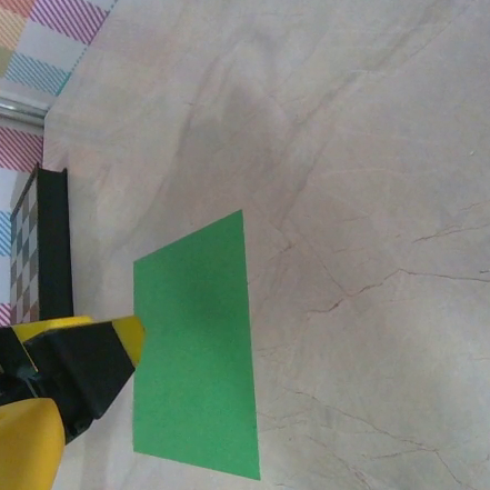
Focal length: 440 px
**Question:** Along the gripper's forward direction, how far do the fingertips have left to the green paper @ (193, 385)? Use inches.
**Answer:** Around 8.1 in to go.

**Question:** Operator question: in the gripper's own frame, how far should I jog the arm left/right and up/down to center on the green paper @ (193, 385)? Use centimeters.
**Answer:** It's 6.4 cm to the left and 17.9 cm down in the gripper's frame.

